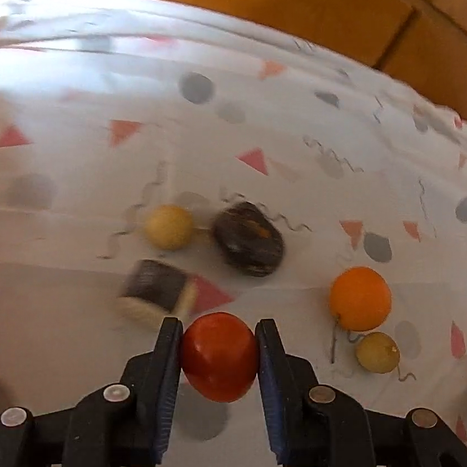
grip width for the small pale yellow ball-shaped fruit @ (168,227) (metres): 0.028
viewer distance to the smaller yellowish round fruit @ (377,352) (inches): 7.1
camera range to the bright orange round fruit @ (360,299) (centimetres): 18.4
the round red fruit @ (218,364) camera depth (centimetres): 10.1
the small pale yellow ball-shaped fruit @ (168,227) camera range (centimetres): 18.2
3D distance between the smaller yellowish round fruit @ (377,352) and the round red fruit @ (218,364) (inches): 5.0
